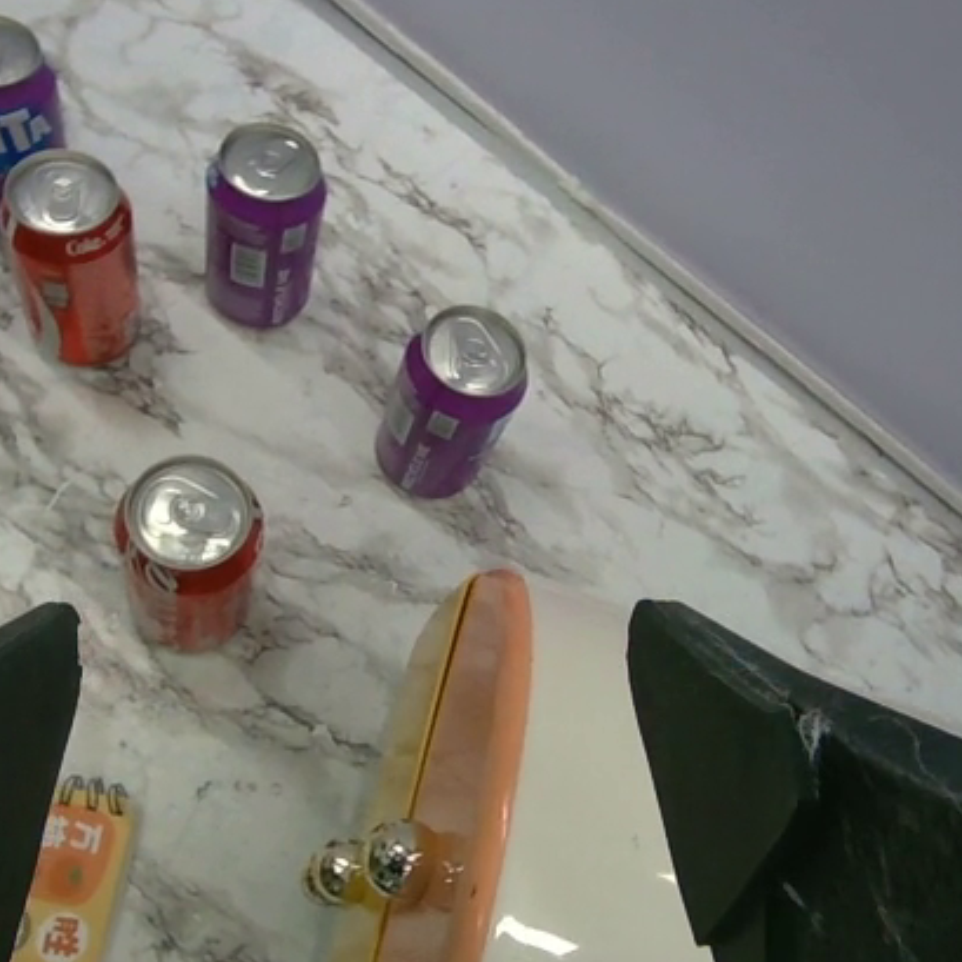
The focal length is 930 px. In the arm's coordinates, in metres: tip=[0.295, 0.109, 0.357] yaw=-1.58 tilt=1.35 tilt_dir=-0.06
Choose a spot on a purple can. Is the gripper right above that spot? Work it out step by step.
Purple can: at (464, 379)
Going straight down, the gripper lands at: (241, 853)
Offset right in the image ~ 0.090 m
Offset up in the image ~ 0.206 m
Image right, in the arm's axes = (cos(yaw), sin(yaw)) = (cos(-1.58), sin(-1.58)) = (-0.009, -1.000)
Image up, in the arm's axes = (-sin(yaw), cos(yaw)) = (1.000, -0.009)
Move = offset right * image right + offset up * image up = 0.090 * (-0.009, -1.000) + 0.206 * (1.000, -0.009) = (0.205, -0.092) m
New position = tip + move = (0.295, 0.109) + (0.205, -0.092) = (0.500, 0.017) m
Length of the move = sqrt(0.205**2 + (-0.092)**2) = 0.225 m
Lined up (within 0.02 m)? 0.225 >= 0.02, so no
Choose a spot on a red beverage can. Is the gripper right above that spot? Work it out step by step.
Red beverage can: at (67, 210)
Going straight down, the gripper lands at: (241, 853)
Offset right in the image ~ -0.107 m
Offset up in the image ~ 0.281 m
Image right, in the arm's axes = (cos(yaw), sin(yaw)) = (cos(-1.58), sin(-1.58)) = (-0.009, -1.000)
Image up, in the arm's axes = (-sin(yaw), cos(yaw)) = (1.000, -0.009)
Move = offset right * image right + offset up * image up = -0.107 * (-0.009, -1.000) + 0.281 * (1.000, -0.009) = (0.282, 0.104) m
New position = tip + move = (0.295, 0.109) + (0.282, 0.104) = (0.577, 0.213) m
Length of the move = sqrt(0.282**2 + 0.104**2) = 0.301 m
Lined up (within 0.02 m)? 0.301 >= 0.02, so no
